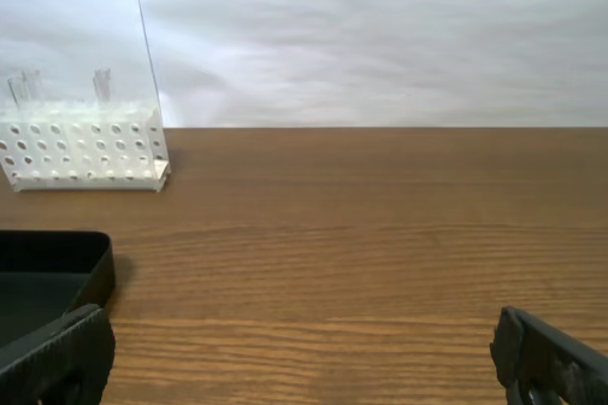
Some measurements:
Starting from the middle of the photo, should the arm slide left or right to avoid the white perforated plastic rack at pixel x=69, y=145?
Right.
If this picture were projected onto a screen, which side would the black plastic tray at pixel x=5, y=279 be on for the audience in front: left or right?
Left.
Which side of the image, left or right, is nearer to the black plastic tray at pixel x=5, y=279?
Left.
